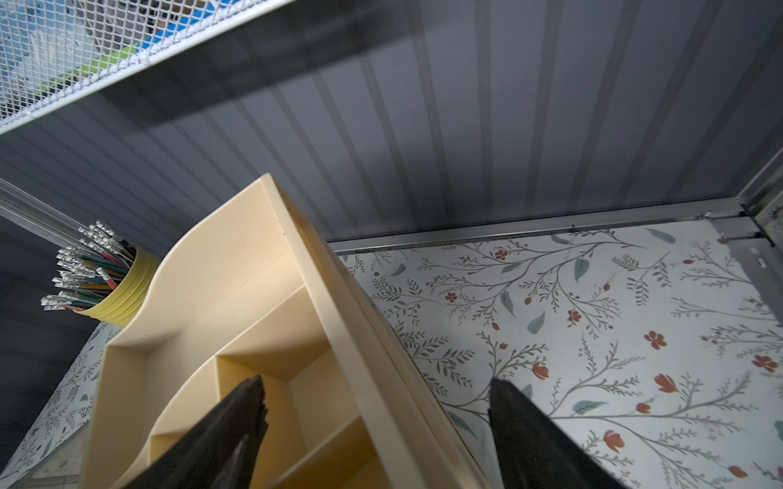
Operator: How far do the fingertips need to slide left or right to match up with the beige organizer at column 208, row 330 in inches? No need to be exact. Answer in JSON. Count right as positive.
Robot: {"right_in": -5}
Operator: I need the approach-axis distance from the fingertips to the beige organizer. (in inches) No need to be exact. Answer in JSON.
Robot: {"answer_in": 3}
